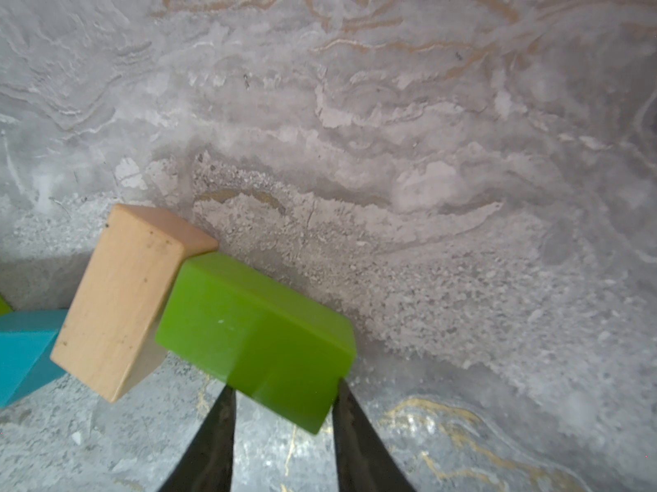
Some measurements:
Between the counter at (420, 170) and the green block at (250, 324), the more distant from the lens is the counter.
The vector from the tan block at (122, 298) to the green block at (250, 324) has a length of 4.6 cm.
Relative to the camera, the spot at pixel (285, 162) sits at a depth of 11.0 cm.
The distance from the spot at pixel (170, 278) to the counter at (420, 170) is 9.7 cm.
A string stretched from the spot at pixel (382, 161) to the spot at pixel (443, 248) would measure 3.8 cm.
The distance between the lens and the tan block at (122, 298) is 8.4 cm.
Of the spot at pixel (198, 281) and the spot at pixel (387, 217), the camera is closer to the spot at pixel (198, 281).
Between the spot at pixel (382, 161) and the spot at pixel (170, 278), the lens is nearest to the spot at pixel (170, 278).
